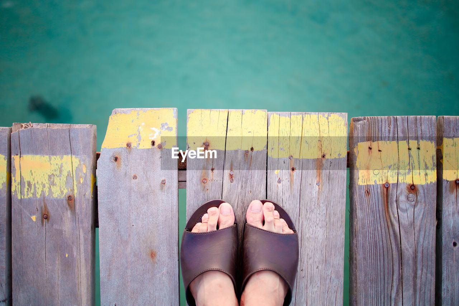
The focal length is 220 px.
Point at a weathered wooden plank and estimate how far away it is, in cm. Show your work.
Pixel: (138, 209)
Opposite edges: (138, 304), (140, 108)
Size in the image = √((140 − 138)² + (304 − 108)²) = 196 px
Physical size ≈ 34.5 cm
Distance = focal length × physical size ÷ size in the image = 220 × 34.5 ÷ 196 = 38.7 cm
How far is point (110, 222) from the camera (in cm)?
39.7
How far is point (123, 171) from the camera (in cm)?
39.4
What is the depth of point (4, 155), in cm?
39.2
